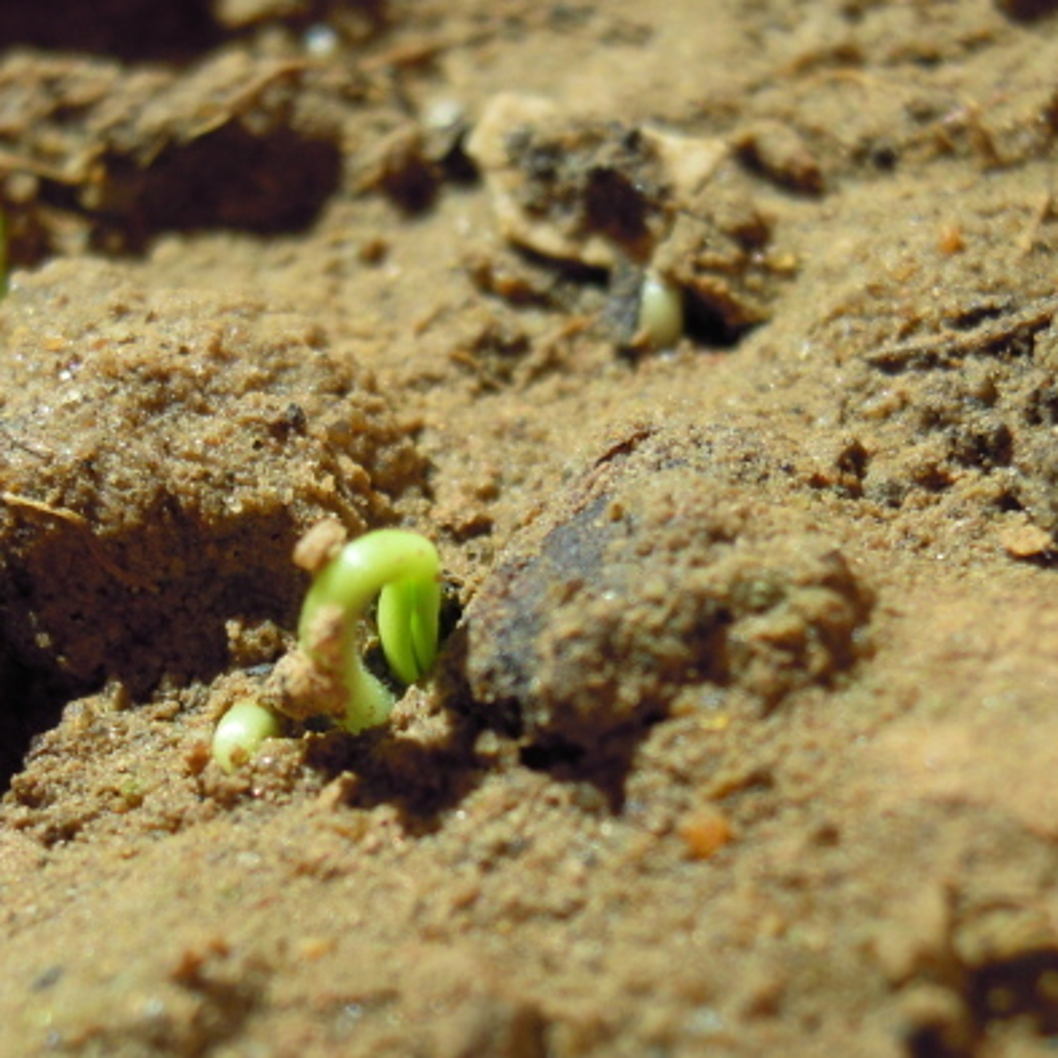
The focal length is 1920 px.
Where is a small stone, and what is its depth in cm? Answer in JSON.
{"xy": [661, 594], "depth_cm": 7.7}
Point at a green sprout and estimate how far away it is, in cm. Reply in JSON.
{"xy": [342, 643], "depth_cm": 8.1}
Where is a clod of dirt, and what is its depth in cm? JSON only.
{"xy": [165, 471], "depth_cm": 8.9}
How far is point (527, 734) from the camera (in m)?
0.079
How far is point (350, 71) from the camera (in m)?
0.110
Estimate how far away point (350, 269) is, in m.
0.104
